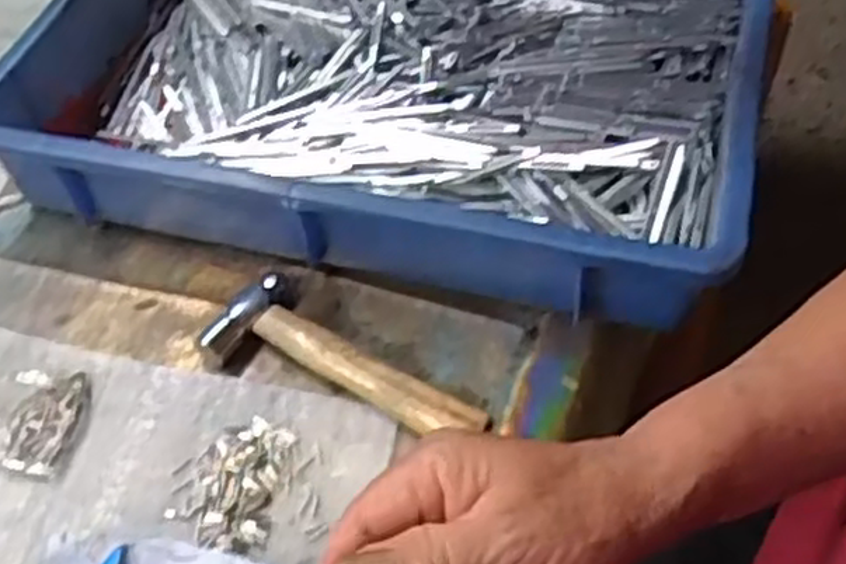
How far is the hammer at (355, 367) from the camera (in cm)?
49.8
